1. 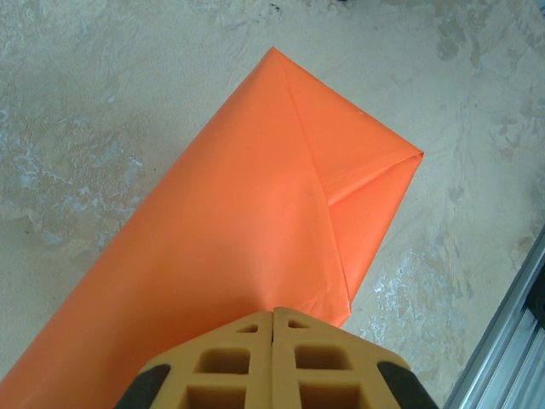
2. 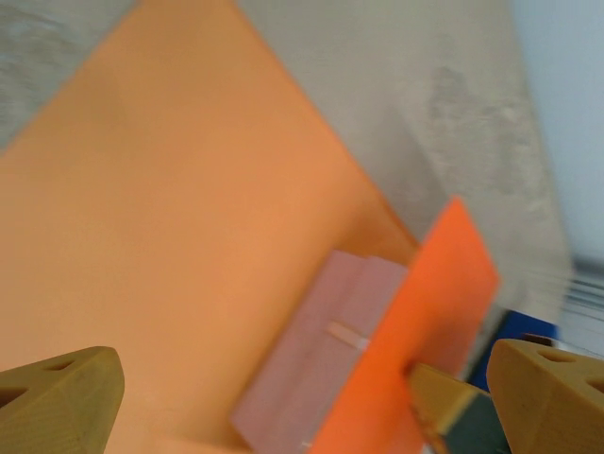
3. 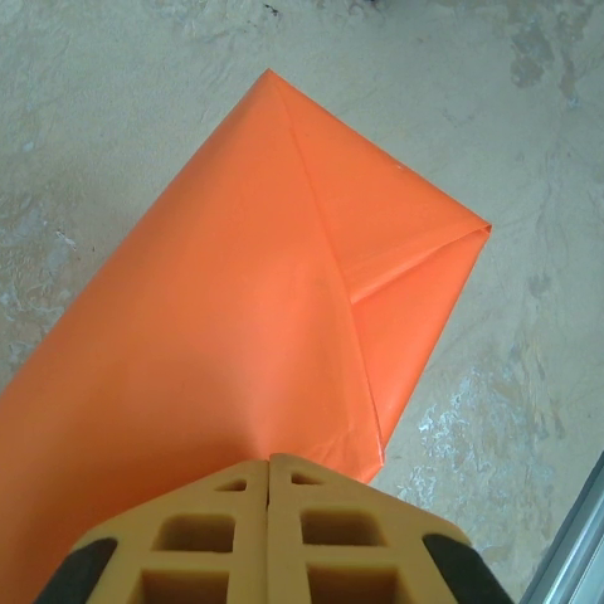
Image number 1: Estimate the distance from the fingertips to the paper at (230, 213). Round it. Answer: 0.03m
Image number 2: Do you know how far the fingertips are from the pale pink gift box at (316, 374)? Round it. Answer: 0.16m
